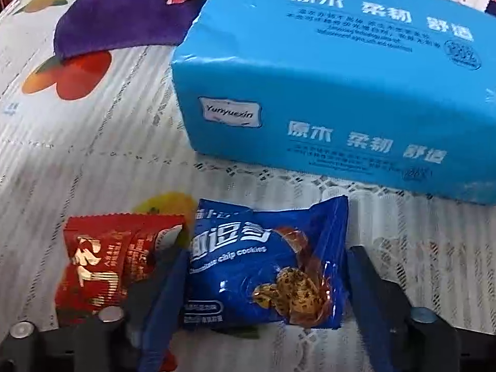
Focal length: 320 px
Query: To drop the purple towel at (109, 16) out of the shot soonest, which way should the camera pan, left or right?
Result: right
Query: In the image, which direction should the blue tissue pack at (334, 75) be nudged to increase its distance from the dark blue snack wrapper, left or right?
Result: right
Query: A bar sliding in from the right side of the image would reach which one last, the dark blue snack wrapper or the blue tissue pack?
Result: the dark blue snack wrapper
